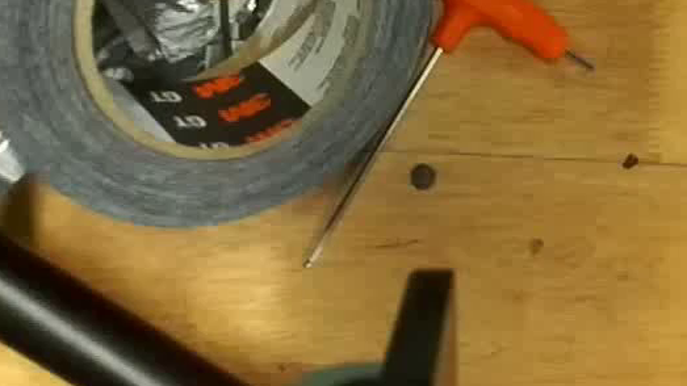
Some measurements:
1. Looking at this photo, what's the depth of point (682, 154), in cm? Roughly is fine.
35 cm
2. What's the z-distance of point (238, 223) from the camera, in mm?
349 mm
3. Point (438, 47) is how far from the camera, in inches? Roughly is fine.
13 in
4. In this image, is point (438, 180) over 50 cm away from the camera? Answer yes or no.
no
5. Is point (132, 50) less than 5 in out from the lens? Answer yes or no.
no
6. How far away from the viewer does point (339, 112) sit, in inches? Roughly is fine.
12 in
